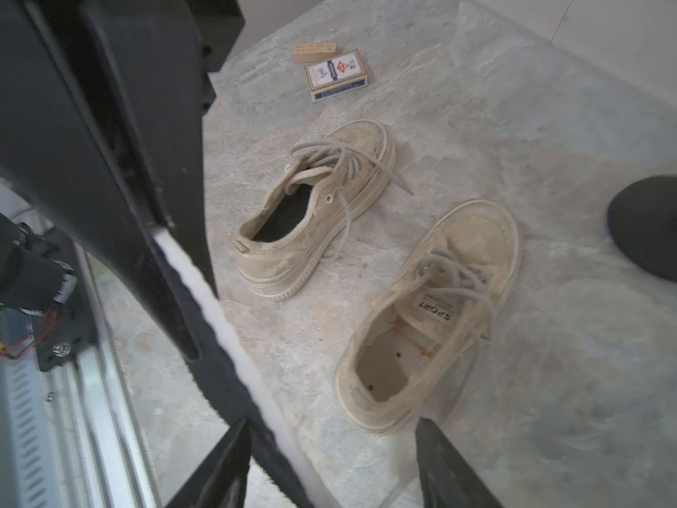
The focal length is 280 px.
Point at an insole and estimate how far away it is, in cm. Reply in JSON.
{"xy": [291, 208], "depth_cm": 31.5}
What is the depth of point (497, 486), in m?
0.247
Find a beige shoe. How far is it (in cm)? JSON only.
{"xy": [334, 180], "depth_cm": 28.1}
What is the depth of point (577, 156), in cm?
35.5
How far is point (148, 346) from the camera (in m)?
0.345
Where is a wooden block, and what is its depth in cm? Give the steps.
Pixel: (308, 51)
Edge pixels: (291, 53), (336, 51)
Span in the image = sqrt((336 - 291)^2 + (53 - 51)^2) = 45 px
Actual span ≈ 7.9 cm
Depth = focal length * actual span / span in the image = 280 * 7.9 / 45 = 49.2 cm
